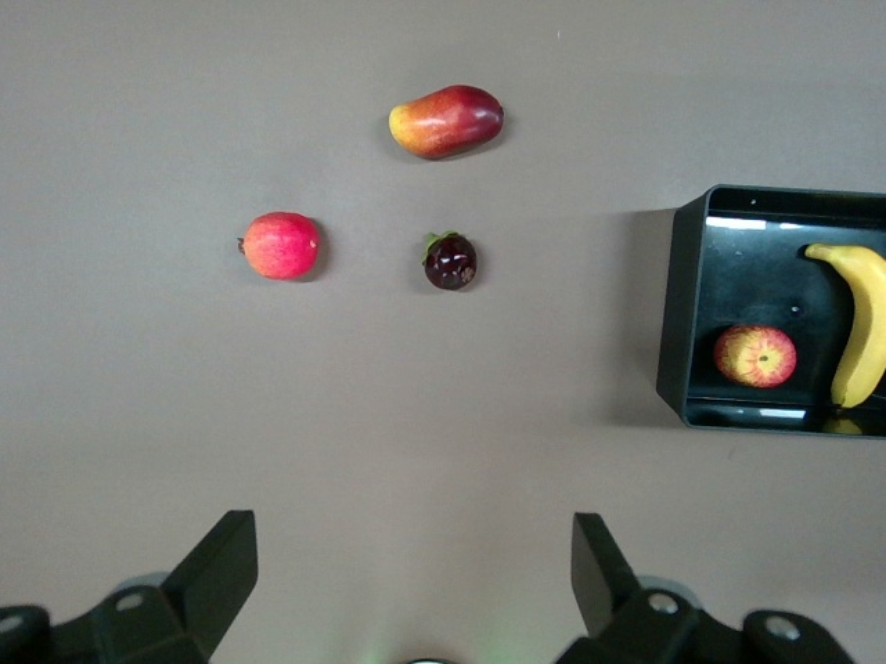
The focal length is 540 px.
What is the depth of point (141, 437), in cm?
67.3
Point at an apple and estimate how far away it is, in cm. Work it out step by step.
Pixel: (755, 356)
Edge pixels: (755, 325), (755, 386)
Size in the image = 386 − 325 = 61 px
Physical size ≈ 6.6 cm
Depth = focal length × physical size ÷ size in the image = 540 × 6.6 ÷ 61 = 58.4 cm
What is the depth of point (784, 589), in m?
0.67
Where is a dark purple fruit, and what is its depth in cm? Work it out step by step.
Pixel: (450, 256)
Edge pixels: (449, 231), (449, 289)
Size in the image = 289 − 231 = 58 px
Physical size ≈ 6.4 cm
Depth = focal length × physical size ÷ size in the image = 540 × 6.4 ÷ 58 = 59.6 cm
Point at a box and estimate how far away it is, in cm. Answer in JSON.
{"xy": [739, 269], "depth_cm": 61.9}
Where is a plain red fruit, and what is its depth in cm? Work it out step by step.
Pixel: (281, 241)
Edge pixels: (240, 245), (319, 245)
Size in the image = 319 − 240 = 79 px
Physical size ≈ 8.3 cm
Depth = focal length × physical size ÷ size in the image = 540 × 8.3 ÷ 79 = 56.7 cm
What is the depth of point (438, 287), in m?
0.59
